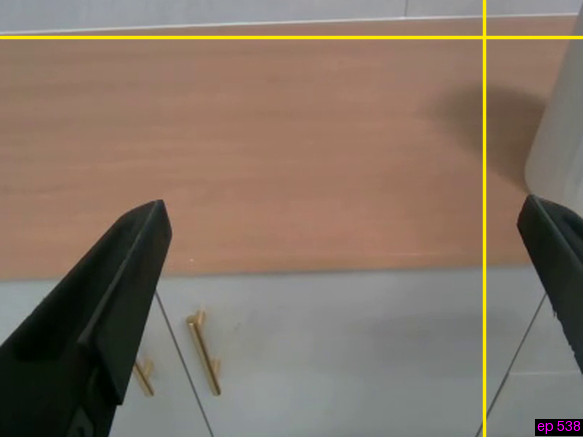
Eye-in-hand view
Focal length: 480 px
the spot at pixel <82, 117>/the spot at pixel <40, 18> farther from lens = the spot at pixel <40, 18>
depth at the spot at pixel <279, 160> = 51 centimeters
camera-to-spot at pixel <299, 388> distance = 58 centimeters
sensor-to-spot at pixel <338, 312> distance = 46 centimeters
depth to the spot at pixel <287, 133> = 55 centimeters
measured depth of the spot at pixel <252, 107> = 60 centimeters
